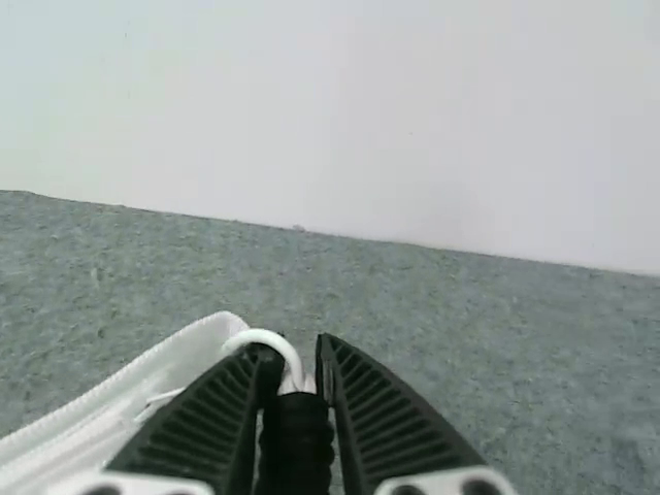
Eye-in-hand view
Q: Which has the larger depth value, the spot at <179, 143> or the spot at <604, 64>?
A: spot at <179, 143>
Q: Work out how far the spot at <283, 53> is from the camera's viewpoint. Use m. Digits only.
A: 0.387
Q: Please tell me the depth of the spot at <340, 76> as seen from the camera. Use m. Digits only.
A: 0.396
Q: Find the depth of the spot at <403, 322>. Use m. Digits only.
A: 0.409
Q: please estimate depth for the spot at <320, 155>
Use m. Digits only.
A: 0.445
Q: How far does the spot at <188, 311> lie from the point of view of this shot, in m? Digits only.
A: 0.393
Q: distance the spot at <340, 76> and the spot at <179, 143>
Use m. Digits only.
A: 0.169
